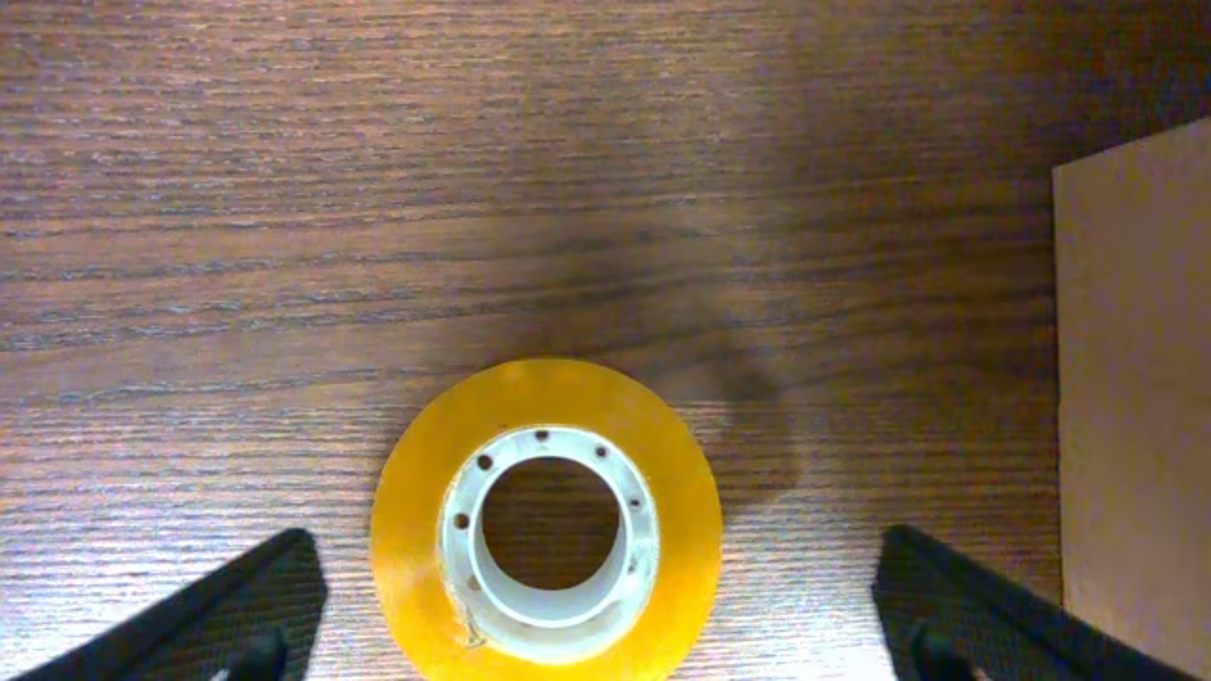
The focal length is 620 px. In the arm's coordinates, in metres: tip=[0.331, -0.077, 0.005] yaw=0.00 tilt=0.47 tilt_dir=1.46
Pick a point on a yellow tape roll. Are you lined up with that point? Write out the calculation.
Yellow tape roll: at (685, 540)
Going straight down, the gripper lands at: (598, 544)
Error right in the image ≈ 0.013 m
Error up in the image ≈ 0.003 m
Image right, in the arm's axes = (cos(yaw), sin(yaw)) = (cos(0.00), sin(0.00)) = (1.000, 0.000)
Image up, in the arm's axes = (-sin(yaw), cos(yaw)) = (0.000, 1.000)
Move = error right × image right + error up × image up = 0.013 × (1.000, 0.000) + 0.003 × (0.000, 1.000) = (0.013, 0.003) m
Goal = tip + move = (0.331, -0.077) + (0.013, 0.003) = (0.344, -0.074) m
Length of the move = √(0.013² + 0.003²) = 0.013 m
Lined up (within 0.02 m)? 0.013 < 0.02, so yes
